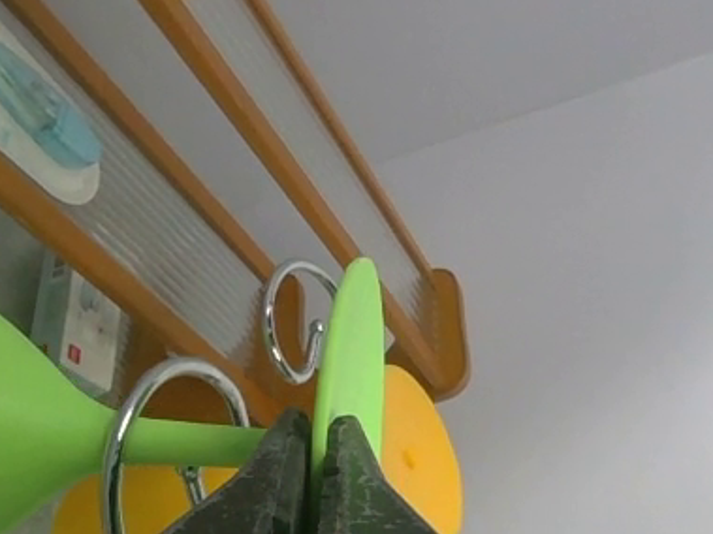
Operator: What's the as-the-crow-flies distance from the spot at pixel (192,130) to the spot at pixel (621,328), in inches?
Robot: 17.6
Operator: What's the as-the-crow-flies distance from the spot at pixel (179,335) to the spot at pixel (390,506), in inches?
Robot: 17.2
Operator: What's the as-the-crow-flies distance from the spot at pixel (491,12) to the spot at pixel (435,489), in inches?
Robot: 20.6
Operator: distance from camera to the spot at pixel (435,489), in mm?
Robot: 325
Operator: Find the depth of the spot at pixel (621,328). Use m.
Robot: 0.793
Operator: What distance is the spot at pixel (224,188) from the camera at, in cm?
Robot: 66.1
